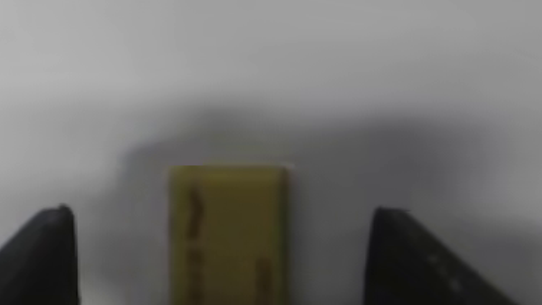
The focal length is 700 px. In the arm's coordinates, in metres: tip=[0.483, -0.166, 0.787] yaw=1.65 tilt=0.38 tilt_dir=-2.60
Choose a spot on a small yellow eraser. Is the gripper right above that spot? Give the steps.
Small yellow eraser: pixel (229, 253)
Going straight down, the gripper lands at: (225, 239)
Gap right in the picture ≈ 0.000 m
Gap up in the picture ≈ -0.003 m
Picture right, in the arm's axes = (cos(yaw), sin(yaw)) = (cos(1.65), sin(1.65)) = (-0.079, 0.997)
Picture up, in the arm's axes = (-sin(yaw), cos(yaw)) = (-0.997, -0.079)
Move = gap right × picture right + gap up × picture up = 0.000 × (-0.079, 0.997) + (-0.003) × (-0.997, -0.079) = (0.003, 0.000) m
Target = tip + move = (0.483, -0.166) + (0.003, 0.000) = (0.486, -0.166) m
Distance to move = √(0.003² + 0.000²) = 0.003 m
Lined up (within 0.02 m)? 0.003 < 0.02, so yes
